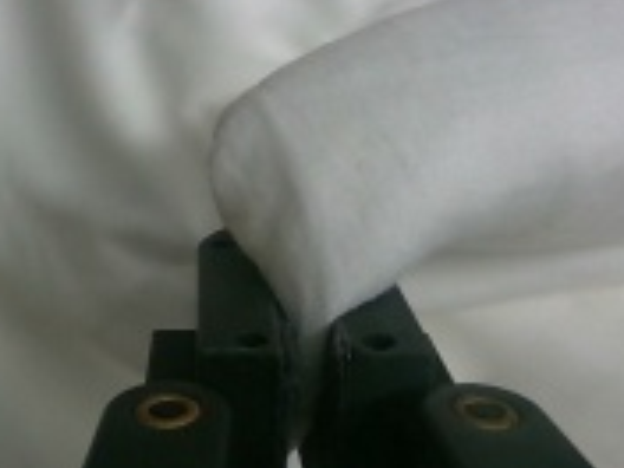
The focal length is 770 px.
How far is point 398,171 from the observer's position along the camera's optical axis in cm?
11.9

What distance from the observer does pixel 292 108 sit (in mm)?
121

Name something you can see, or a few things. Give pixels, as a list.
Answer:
- white cloth [448, 122]

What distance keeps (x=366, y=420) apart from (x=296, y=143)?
0.155ft

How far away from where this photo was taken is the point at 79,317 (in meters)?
0.145

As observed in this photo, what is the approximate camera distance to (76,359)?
140 mm

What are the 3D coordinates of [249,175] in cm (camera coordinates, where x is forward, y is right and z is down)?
(11.3, -0.9, -0.8)

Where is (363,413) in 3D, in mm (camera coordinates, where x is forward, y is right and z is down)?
(81, 5, 19)

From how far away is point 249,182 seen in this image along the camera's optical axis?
112 mm

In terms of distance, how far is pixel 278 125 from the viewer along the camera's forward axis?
0.117 meters

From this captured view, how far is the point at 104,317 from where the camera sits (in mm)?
146

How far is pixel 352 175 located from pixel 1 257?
7.7cm

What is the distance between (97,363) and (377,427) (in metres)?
0.076

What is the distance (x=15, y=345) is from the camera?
137 mm
